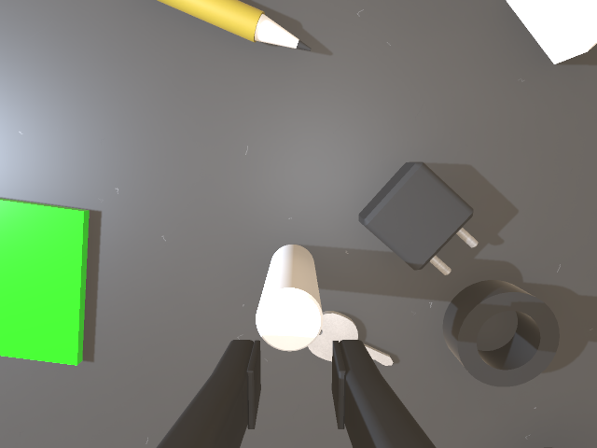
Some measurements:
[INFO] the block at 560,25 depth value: 15.9 cm
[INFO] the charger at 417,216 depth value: 16.9 cm
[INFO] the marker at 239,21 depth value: 16.3 cm
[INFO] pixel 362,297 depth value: 19.8 cm
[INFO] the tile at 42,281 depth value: 19.1 cm
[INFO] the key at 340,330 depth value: 19.7 cm
